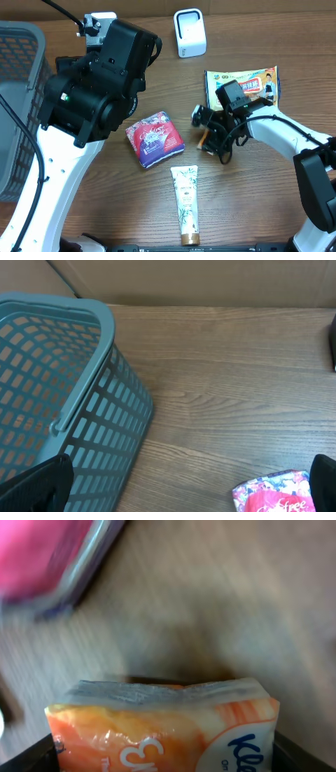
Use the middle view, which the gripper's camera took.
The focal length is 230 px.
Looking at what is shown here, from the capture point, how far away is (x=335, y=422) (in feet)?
1.319

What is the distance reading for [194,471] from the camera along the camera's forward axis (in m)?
0.457

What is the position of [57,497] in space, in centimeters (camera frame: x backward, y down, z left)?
(-8.7, 4.1, 4.0)

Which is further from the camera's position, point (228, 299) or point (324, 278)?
point (228, 299)

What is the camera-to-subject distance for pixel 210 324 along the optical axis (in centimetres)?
58.6

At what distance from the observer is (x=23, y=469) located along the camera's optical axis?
0.520 m

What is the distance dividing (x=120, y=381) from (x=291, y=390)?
34.3cm

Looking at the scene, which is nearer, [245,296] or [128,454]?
[128,454]

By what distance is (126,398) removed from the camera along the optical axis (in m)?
0.384

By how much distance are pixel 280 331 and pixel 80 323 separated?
1.411ft

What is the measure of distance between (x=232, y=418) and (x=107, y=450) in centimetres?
25.5

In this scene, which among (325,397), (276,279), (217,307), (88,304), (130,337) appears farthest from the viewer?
(130,337)

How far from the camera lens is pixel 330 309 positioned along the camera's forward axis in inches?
19.43

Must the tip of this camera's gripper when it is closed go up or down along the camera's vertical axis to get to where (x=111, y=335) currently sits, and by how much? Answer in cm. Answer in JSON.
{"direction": "up", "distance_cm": 9.7}

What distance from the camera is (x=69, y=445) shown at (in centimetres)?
28.8

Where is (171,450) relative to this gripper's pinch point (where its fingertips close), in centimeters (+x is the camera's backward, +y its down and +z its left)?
(-39.5, 10.5, 0.0)

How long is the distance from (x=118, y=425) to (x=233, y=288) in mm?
426

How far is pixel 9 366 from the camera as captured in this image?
0.464 metres

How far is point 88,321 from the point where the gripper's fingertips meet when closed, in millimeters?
313

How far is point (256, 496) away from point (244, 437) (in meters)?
0.122

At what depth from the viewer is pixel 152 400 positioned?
50.2cm

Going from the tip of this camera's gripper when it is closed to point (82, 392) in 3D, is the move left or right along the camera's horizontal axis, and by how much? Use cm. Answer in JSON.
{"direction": "left", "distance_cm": 10.4}

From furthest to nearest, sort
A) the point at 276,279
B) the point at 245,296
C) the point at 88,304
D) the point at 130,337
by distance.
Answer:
the point at 130,337 → the point at 245,296 → the point at 276,279 → the point at 88,304

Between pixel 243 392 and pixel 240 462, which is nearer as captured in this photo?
pixel 240 462

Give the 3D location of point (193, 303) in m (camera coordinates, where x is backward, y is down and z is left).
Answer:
(-0.644, -0.234, -0.074)

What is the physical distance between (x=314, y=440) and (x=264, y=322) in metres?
0.293

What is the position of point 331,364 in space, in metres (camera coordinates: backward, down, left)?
(-0.446, -0.045, -0.343)
